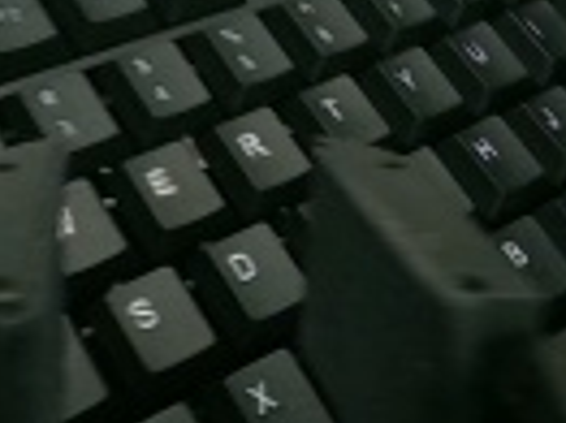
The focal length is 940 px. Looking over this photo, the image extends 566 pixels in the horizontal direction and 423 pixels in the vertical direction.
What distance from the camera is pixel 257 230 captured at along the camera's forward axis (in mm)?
155

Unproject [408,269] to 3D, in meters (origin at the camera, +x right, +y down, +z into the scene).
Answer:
(0.010, 0.005, 0.081)

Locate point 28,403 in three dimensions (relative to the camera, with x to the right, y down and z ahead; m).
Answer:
(-0.021, 0.016, 0.075)

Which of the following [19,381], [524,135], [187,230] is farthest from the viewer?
[524,135]

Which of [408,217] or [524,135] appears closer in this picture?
[408,217]

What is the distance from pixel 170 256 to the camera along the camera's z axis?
150 millimetres

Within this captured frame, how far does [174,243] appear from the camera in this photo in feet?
0.49

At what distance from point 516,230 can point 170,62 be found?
0.07 metres

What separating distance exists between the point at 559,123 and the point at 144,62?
0.08 m

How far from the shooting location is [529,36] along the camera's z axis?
202 millimetres

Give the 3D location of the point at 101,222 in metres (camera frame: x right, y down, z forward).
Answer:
(-0.029, 0.002, 0.145)

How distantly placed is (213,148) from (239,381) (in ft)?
0.14

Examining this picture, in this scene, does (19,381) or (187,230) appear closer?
(19,381)

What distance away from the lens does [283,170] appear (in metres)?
0.16

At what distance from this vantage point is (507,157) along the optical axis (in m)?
0.18

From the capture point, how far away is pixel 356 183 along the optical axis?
0.09 metres

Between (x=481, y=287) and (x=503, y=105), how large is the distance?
123 millimetres

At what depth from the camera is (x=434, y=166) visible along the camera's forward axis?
0.575 feet

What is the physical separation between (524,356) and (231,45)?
10.7cm

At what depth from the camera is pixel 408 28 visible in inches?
7.49

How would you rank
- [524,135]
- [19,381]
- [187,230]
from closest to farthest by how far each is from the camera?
[19,381] < [187,230] < [524,135]

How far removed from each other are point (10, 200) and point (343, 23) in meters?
0.11
